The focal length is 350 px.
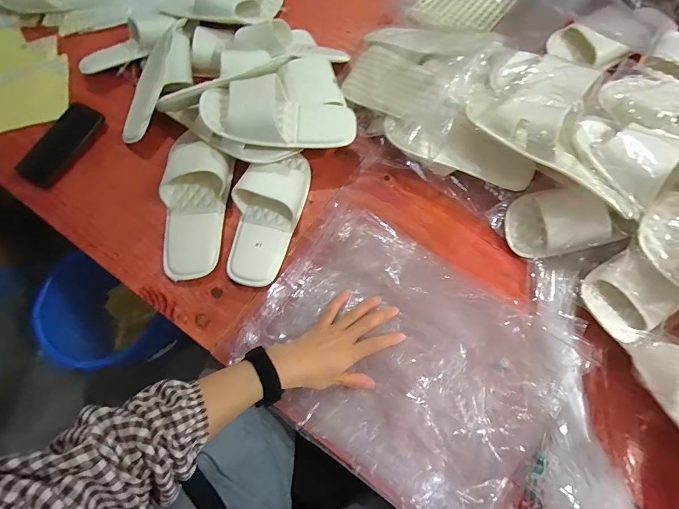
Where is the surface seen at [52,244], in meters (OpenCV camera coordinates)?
(-0.727, -0.025, 0.895)

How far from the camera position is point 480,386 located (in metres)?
0.466

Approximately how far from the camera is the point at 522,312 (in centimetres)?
48.3

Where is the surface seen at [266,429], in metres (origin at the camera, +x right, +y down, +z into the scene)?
(-0.103, 0.246, 0.496)

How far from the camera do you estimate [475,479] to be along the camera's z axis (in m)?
0.421

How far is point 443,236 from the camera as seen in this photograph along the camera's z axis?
0.552 m

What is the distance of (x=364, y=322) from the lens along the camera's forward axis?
1.598ft

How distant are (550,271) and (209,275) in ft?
1.644

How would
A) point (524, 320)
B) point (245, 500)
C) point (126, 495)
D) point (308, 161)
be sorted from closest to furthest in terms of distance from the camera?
point (126, 495), point (245, 500), point (524, 320), point (308, 161)

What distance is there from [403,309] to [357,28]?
1.909 feet

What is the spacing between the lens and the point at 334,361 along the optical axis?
0.444 m

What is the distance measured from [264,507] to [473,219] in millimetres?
490

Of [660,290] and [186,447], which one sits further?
[660,290]

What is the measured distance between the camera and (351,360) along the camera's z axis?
46.1cm

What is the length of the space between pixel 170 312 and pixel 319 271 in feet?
0.739

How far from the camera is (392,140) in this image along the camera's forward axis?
54.7 centimetres

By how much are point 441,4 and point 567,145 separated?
44.0 centimetres

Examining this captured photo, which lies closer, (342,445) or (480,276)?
(342,445)

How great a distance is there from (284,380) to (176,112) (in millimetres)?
492

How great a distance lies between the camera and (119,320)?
0.871 meters

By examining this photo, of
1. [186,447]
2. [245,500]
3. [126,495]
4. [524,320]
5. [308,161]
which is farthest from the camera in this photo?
[308,161]

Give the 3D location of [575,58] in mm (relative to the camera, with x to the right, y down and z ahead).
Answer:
(432, -360, 646)

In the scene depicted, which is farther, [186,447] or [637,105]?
[637,105]
